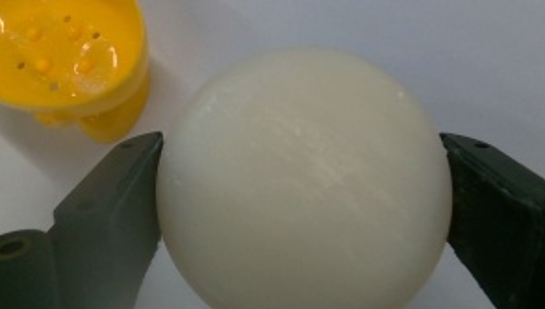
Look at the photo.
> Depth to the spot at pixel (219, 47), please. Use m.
0.208
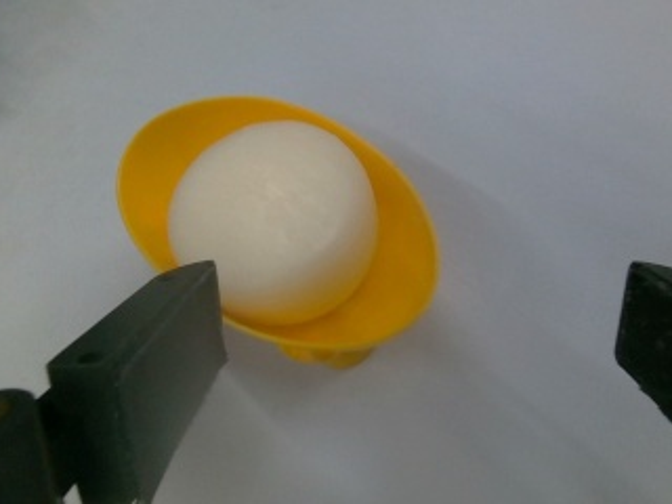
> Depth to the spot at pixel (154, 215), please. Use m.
0.175
